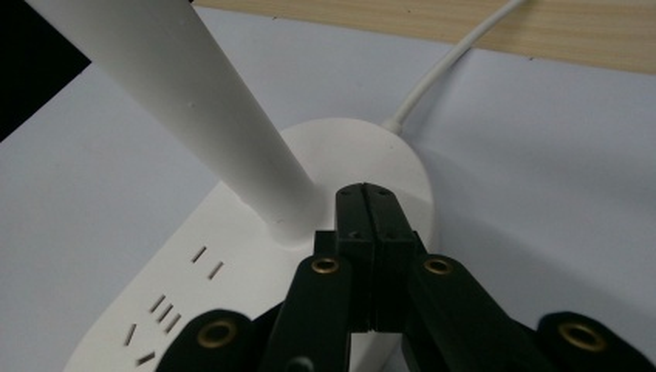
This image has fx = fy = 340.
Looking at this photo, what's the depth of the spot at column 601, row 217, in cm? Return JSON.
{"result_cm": 12}
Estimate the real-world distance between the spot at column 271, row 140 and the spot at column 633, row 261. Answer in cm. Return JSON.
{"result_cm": 13}
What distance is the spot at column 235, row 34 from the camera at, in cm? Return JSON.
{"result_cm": 29}
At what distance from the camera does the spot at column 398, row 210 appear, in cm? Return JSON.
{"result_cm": 8}
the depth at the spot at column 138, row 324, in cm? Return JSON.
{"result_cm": 13}
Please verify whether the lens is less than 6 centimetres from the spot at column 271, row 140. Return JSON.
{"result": false}
